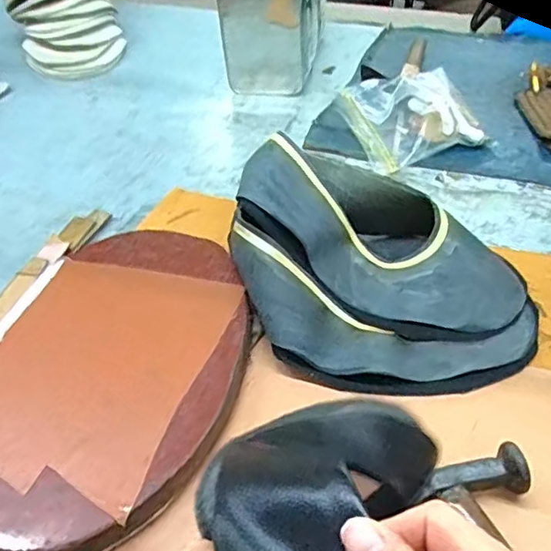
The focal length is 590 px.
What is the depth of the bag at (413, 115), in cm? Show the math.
Edges: (354, 135), (463, 100)
Actual span ≈ 14.0 cm
Span in pixels = sqrt((463 - 354)^2 + (135 - 100)^2) = 114 px
Distance = focal length * actual span / span in pixels = 590 * 14.0 / 114 = 72.5 cm
